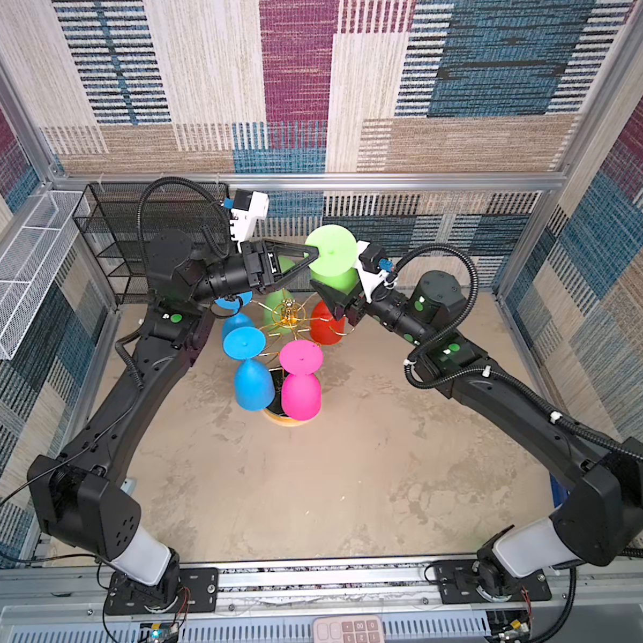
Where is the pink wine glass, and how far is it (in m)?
(301, 358), 0.710 m
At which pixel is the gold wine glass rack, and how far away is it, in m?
(286, 326), 0.777 m
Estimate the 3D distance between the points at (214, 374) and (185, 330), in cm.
53.5
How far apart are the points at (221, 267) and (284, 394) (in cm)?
32.8
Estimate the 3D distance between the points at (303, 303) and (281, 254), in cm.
22.0
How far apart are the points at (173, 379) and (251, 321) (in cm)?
35.0
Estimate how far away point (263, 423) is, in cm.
96.6
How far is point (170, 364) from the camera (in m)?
0.516
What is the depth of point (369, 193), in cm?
101.7
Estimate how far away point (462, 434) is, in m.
0.945
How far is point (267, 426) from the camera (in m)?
0.965
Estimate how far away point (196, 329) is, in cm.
54.8
